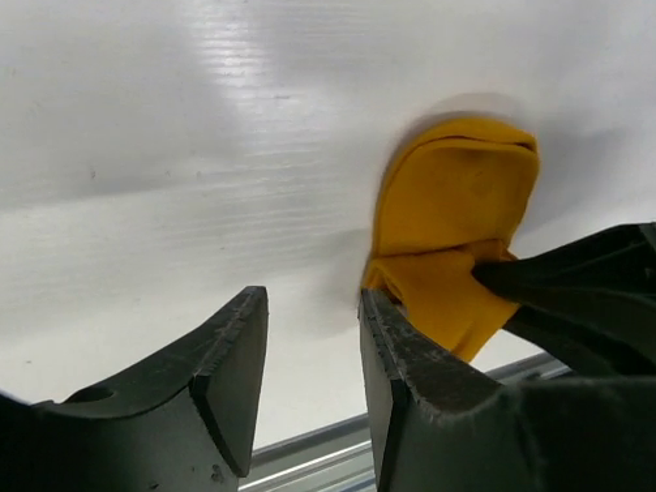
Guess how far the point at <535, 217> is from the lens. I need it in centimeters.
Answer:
27.6 centimeters
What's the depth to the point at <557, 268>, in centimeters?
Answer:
22.1 centimeters
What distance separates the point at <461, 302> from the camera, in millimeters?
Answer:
224 millimeters
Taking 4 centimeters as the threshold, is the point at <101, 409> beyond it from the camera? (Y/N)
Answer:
Y
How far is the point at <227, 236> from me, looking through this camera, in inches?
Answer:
7.6 inches
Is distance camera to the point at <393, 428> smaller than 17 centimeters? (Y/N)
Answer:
Y
